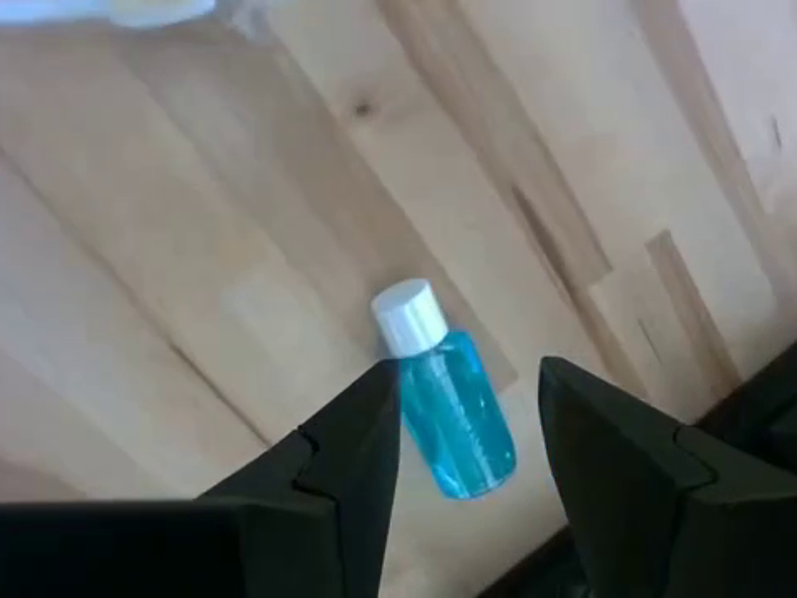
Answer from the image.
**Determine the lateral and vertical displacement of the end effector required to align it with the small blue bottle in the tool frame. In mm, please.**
3 mm to the left, 56 mm down

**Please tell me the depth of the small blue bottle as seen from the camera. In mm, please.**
202 mm

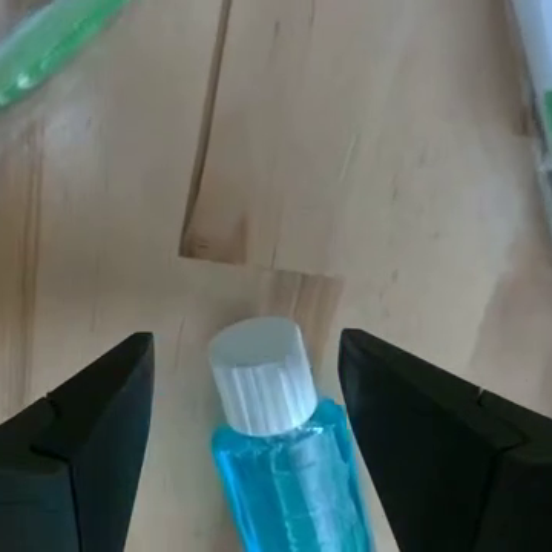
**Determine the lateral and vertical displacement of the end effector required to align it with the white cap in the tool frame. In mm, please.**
2 mm to the right, 9 mm down

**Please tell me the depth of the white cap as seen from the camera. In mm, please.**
119 mm

